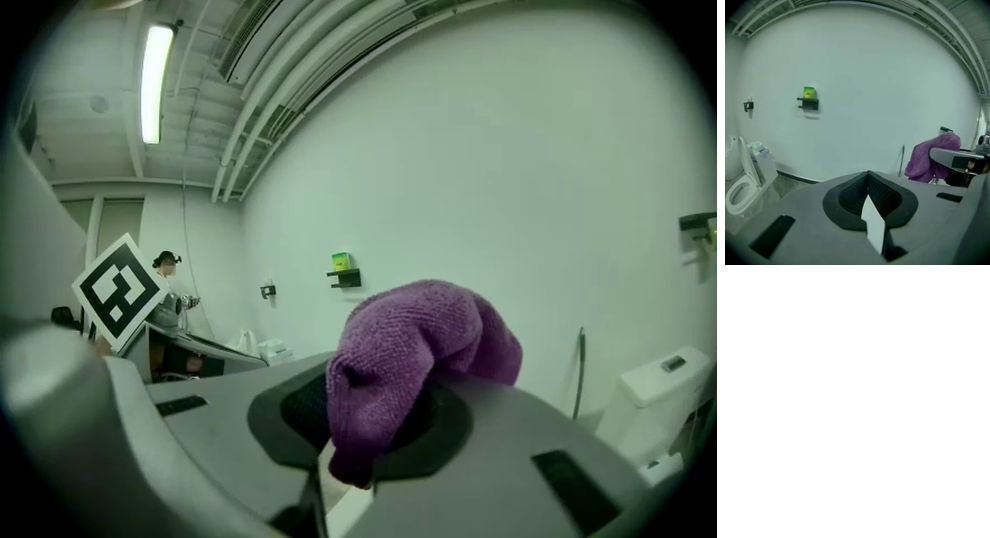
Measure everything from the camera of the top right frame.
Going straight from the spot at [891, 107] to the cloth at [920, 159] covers 26.8 inches.
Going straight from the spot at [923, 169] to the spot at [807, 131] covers 35.2 inches.
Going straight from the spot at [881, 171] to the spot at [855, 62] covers 49.3 inches.
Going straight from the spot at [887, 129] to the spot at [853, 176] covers 29.6 inches.
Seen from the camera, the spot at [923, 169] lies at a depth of 4.6 inches.
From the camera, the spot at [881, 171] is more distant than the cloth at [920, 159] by 32.1 inches.
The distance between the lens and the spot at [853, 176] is 3.6 inches.
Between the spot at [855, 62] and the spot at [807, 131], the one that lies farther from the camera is the spot at [807, 131].
